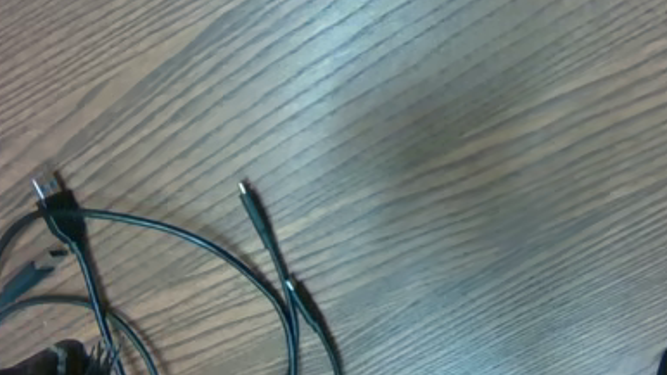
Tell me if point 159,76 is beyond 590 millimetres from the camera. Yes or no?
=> no
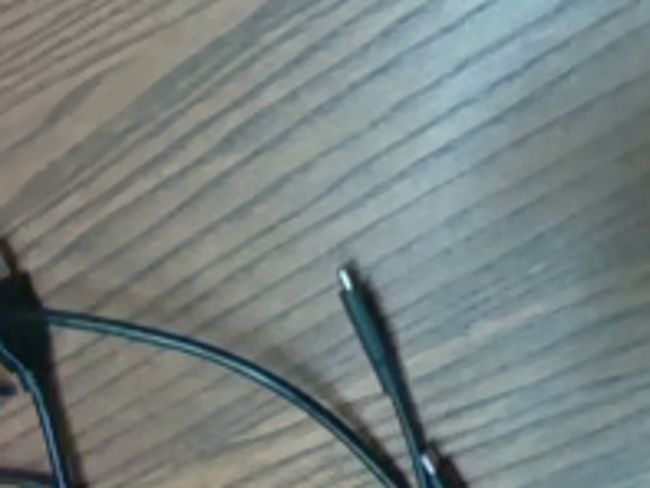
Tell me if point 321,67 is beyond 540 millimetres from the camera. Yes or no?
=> no
